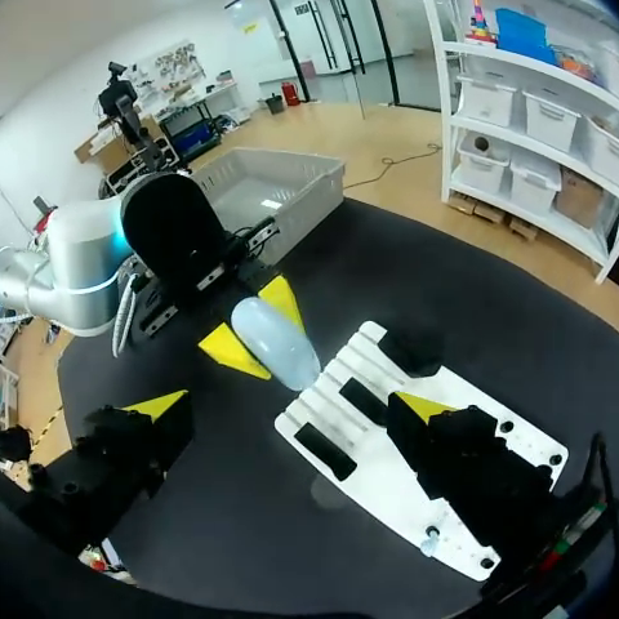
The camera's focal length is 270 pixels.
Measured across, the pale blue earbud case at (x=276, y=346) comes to 25 millimetres.
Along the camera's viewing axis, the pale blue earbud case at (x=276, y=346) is 123 millimetres out.
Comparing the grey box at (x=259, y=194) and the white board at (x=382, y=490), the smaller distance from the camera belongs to the white board.
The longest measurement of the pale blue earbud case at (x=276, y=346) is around 55 millimetres.
